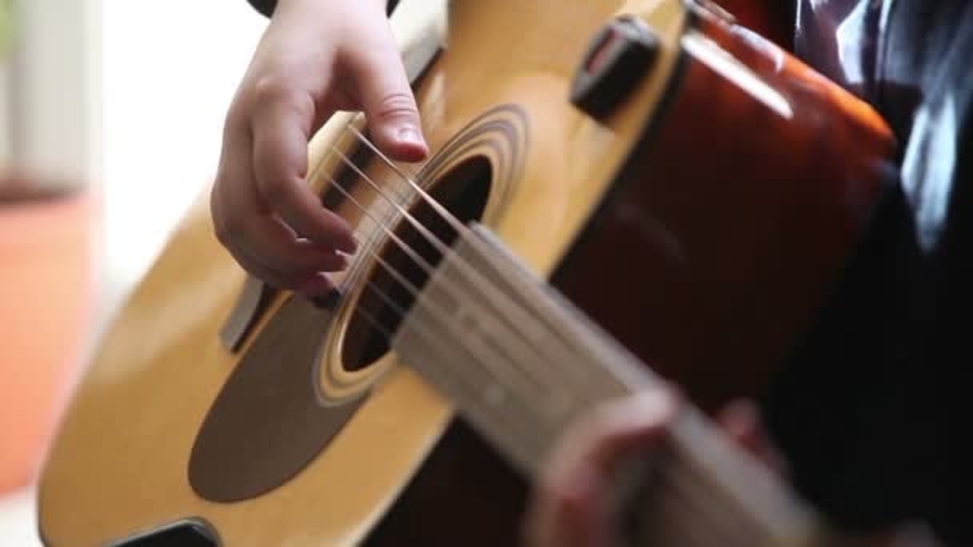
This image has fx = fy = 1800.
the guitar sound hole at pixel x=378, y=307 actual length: 9.8cm
